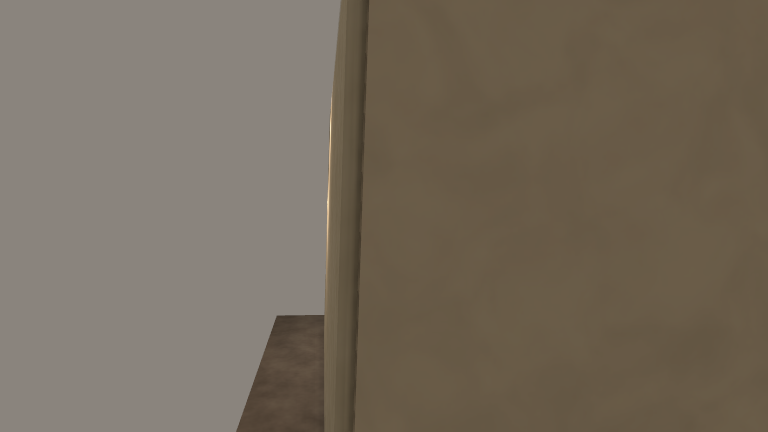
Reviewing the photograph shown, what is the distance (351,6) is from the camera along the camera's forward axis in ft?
3.854

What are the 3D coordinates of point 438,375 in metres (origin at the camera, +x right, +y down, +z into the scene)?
(0.172, 0.502, 1.249)

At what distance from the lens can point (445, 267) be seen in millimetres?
1223

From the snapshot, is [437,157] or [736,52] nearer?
[437,157]

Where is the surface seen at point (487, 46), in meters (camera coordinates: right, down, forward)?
(0.309, -0.506, 1.185)

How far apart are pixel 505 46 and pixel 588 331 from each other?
3.131ft

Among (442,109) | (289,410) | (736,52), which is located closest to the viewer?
(442,109)

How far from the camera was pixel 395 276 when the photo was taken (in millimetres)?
1202

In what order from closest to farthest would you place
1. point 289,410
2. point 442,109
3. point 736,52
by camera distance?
point 442,109, point 736,52, point 289,410

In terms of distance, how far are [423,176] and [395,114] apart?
0.655 ft

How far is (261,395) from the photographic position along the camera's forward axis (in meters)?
3.407

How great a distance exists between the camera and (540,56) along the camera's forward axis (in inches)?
47.75

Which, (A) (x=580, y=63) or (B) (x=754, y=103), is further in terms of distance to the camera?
(B) (x=754, y=103)

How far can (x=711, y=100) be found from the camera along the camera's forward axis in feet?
4.311

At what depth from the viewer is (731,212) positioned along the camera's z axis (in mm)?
1362

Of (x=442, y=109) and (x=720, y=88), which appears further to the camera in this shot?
(x=720, y=88)

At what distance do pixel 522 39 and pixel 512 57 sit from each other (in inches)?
2.45

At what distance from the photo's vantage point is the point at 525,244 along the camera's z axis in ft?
4.123

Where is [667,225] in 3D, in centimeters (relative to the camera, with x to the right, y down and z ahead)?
(94.9, 3.2, 132.8)

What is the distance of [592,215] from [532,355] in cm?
49.5

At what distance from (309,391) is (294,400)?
0.597 ft

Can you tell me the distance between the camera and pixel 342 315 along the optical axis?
124.8 centimetres

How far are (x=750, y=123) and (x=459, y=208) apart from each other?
1.059 meters
